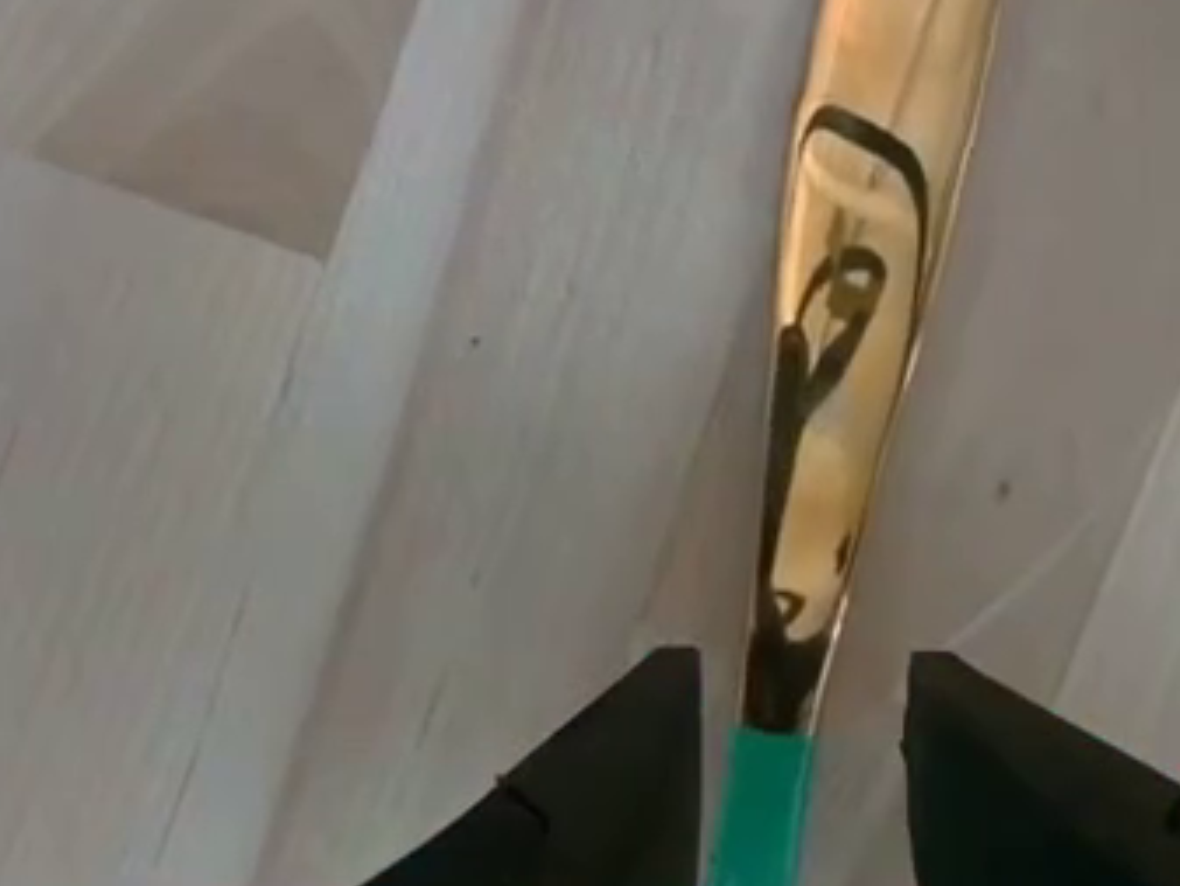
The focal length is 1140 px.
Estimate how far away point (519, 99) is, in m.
0.13
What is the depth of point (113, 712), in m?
0.14
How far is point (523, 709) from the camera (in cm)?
13.5
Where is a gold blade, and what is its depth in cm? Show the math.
Location: (905, 36)
Opposite edges: (777, 273), (927, 306)
Span in pixels = sqrt((927 - 777)**2 + (306 - 273)**2) = 154 px
Physical span ~ 1.7 cm
Depth = focal length * physical span / span in pixels = 1140 * 1.7 / 154 = 12.6 cm
